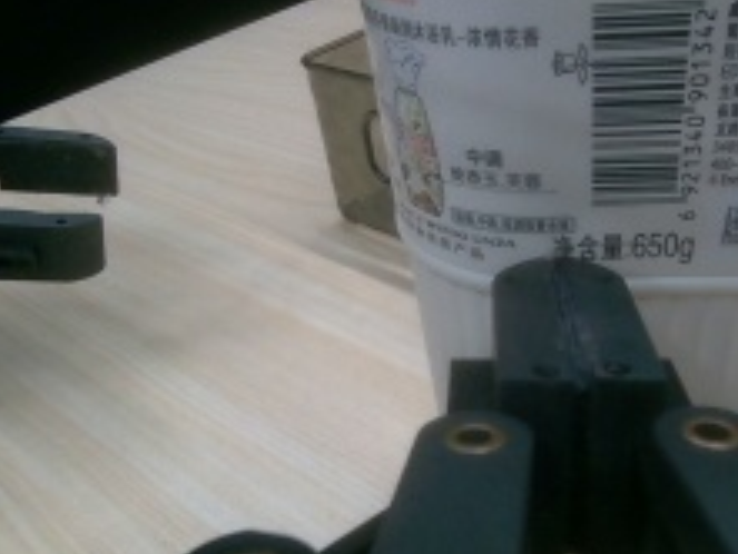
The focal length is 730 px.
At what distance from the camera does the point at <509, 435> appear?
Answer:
0.068 m, roughly.
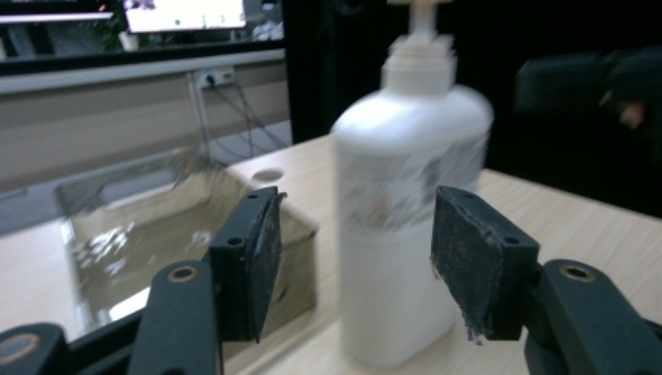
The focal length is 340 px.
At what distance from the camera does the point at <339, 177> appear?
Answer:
0.188 m, roughly.
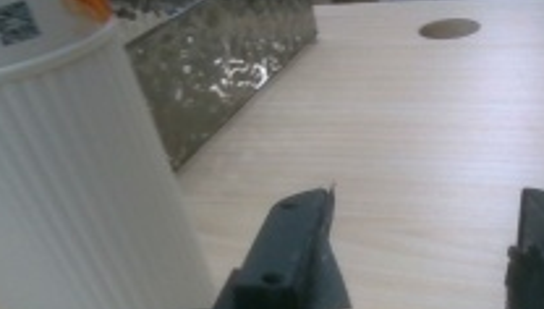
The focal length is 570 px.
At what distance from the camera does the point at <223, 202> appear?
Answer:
0.297 m, roughly.
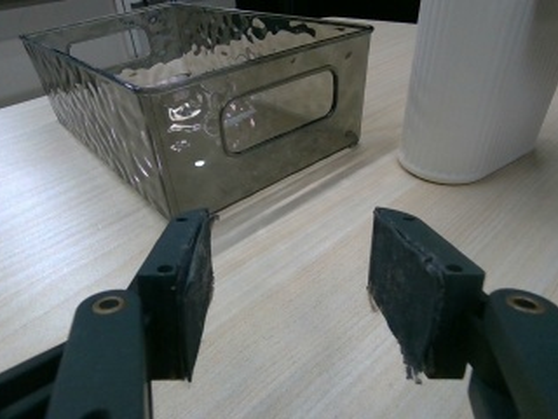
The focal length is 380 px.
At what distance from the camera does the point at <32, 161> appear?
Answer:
0.288 m, roughly.
